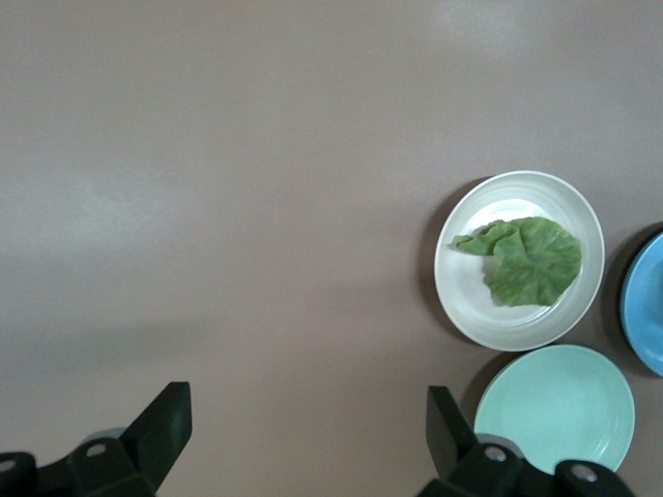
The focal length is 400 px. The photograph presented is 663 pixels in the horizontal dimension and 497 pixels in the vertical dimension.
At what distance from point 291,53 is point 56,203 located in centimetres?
28.2

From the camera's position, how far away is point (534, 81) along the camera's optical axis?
1.451ft

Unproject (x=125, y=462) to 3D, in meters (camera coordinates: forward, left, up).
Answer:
(0.102, 0.054, -0.054)

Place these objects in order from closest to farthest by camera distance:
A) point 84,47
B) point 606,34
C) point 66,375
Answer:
point 84,47 < point 66,375 < point 606,34

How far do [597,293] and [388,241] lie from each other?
264 millimetres

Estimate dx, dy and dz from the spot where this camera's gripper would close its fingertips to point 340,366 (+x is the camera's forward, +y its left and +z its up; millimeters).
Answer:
(286, -17, -65)

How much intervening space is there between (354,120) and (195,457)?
407 millimetres

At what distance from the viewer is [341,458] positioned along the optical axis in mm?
462

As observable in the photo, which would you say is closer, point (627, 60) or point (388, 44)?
point (388, 44)

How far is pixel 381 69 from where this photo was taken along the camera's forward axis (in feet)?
1.386

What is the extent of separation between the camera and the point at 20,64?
0.384 metres

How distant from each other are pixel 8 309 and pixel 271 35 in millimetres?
386

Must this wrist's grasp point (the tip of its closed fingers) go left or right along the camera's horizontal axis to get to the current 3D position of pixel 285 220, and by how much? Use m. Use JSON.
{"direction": "left", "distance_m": 0.042}

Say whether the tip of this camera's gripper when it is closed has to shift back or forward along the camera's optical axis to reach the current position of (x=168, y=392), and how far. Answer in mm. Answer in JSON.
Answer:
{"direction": "back", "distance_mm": 25}

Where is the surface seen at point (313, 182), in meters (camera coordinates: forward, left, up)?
(0.427, 0.023, 0.075)

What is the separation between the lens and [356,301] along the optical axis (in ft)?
1.460

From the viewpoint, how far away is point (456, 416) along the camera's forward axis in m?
0.126

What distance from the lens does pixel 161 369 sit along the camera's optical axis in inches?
16.84

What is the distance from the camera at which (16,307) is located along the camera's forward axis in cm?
40.5

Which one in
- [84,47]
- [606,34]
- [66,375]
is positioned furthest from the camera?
[606,34]

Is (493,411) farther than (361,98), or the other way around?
(493,411)

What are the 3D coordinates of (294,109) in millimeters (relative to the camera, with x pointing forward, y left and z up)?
(417, 42, 150)

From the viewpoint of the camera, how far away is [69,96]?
1.283 ft

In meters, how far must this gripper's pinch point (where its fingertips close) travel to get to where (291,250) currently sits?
0.277

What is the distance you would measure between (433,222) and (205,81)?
0.922 ft

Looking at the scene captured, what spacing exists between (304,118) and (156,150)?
0.153 m
